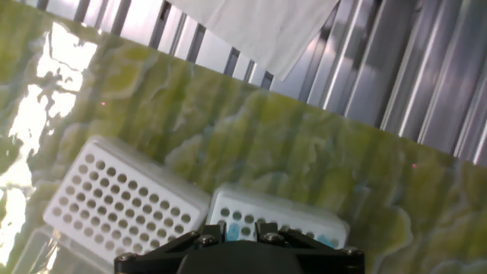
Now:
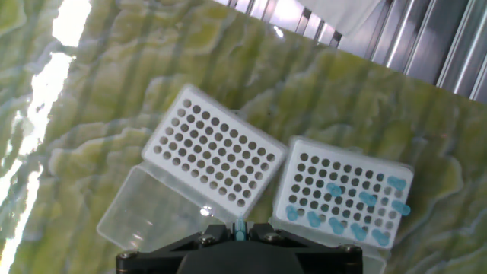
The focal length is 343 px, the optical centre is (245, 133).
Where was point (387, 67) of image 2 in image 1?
[324, 109]
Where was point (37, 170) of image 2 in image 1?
out of view
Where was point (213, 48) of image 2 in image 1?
[134, 91]
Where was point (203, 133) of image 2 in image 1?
[108, 192]
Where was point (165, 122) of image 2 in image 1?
[66, 179]
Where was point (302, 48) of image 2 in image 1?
[231, 90]
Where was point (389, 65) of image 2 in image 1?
[325, 106]
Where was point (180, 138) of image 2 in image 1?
[82, 199]
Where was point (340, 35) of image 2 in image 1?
[271, 75]
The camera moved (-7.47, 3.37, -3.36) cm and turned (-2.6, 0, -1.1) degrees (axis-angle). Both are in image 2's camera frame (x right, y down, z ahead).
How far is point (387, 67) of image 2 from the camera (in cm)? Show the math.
In image 1: (324, 109)
Lens distortion: small
Without the rotation = (324, 109) rotated by (2.6, 0, 1.1) degrees = (325, 95)
Disparity in x = 325 − 387 = -62 px
Pixels from centre = 325 − 245 = 80 px
Depth = (focal length × move right − pixels from centre × move ahead) ÷ disparity = (343 × (-7.47) − 80 × (-3.36)) ÷ (-62) = (-2562.21 − (-268.8)) ÷ (-62) = -2293.41 ÷ (-62) = 37.0 cm
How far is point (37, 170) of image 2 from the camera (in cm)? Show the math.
In image 1: out of view, so can't triangulate
Estimated depth ≈ 38.2 cm
